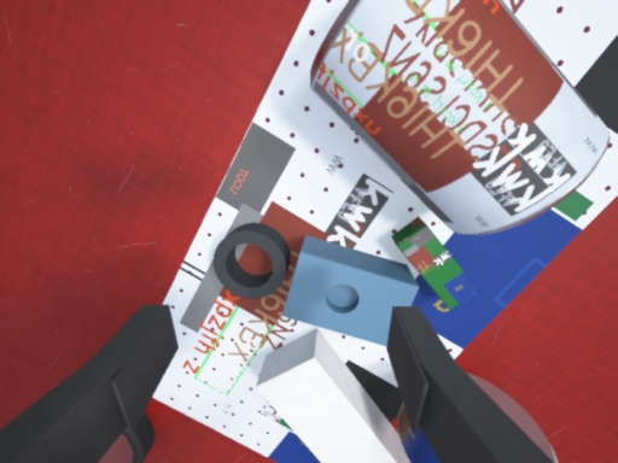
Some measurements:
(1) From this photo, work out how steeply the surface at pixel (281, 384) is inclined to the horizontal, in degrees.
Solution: 1 degree
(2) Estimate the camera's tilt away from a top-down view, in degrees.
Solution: 19 degrees
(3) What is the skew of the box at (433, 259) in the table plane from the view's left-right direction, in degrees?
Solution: 49 degrees
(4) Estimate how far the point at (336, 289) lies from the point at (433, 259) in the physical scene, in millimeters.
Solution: 63 millimetres
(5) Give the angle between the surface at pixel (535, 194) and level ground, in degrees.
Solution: 11 degrees
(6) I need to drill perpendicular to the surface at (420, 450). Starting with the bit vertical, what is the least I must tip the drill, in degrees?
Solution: 63 degrees
